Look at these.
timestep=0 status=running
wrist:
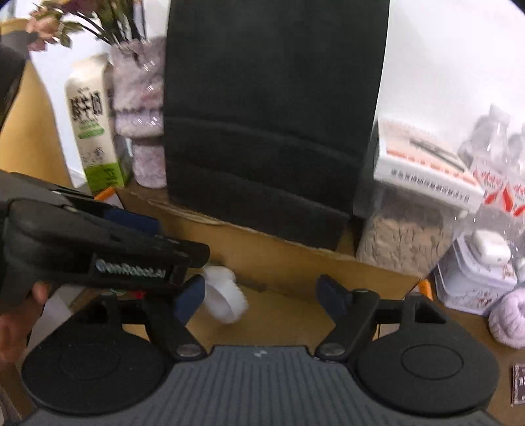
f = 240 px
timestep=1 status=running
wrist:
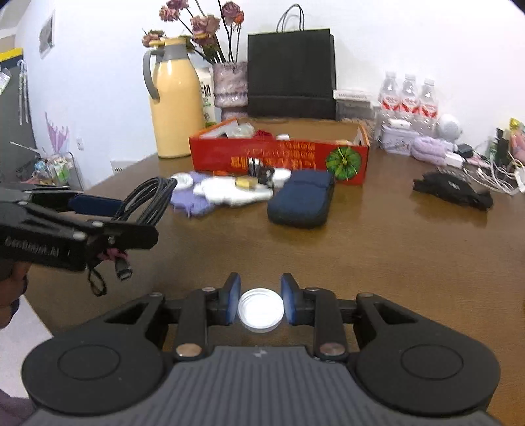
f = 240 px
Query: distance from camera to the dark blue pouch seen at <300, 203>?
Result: about 0.280 m
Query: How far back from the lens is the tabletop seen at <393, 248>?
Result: about 0.239 m
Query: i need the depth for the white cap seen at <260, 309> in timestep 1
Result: about 0.119 m
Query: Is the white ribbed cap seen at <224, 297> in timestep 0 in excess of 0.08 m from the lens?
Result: yes
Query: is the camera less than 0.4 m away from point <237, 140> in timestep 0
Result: yes
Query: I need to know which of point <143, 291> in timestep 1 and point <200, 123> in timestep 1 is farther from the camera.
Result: point <200, 123> in timestep 1
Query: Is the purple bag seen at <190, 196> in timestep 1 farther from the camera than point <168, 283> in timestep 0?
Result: yes
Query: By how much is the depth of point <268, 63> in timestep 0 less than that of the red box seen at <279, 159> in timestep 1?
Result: 0.202 m
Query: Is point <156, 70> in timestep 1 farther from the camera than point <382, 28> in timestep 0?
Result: yes
